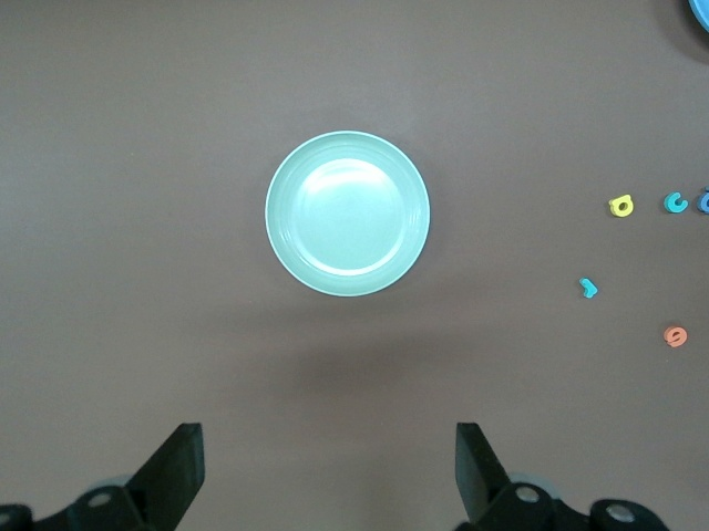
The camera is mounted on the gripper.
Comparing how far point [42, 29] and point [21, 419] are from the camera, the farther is point [21, 419].
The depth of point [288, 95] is 20.3 inches.
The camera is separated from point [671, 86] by 20.2 inches.
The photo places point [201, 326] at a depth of 22.1 inches.
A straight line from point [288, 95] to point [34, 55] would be 12.0 inches long.
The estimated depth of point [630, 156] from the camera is 20.8 inches.
